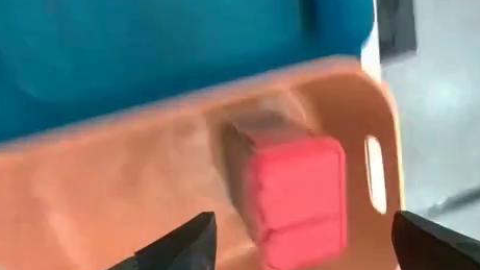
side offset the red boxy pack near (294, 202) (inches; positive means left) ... +0.1
